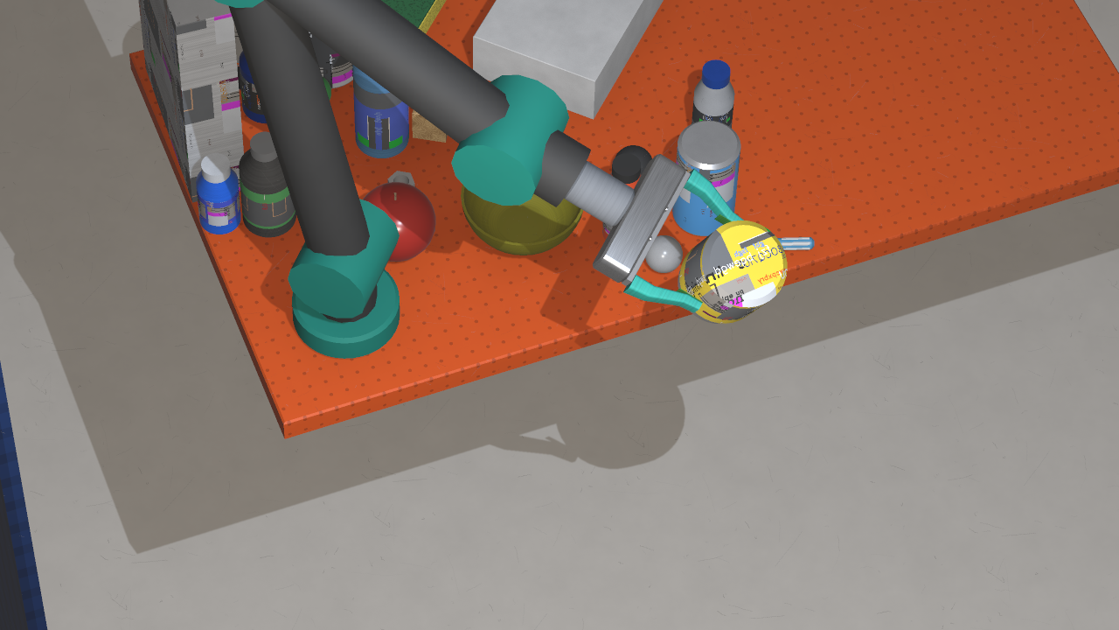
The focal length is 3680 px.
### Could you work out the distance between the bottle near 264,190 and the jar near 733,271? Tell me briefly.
0.59m or so.

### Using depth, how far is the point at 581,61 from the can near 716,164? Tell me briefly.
Best guess: 0.23m.

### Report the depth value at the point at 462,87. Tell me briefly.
It's roughly 3.45m from the lens.

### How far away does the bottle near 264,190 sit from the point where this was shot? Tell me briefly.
Looks like 3.83m.

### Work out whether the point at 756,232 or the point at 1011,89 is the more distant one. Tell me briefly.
The point at 1011,89 is further away.

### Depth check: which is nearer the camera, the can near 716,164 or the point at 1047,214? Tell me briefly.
Pretty sure it's the can near 716,164.

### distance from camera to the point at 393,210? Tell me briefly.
About 3.82m from the camera.

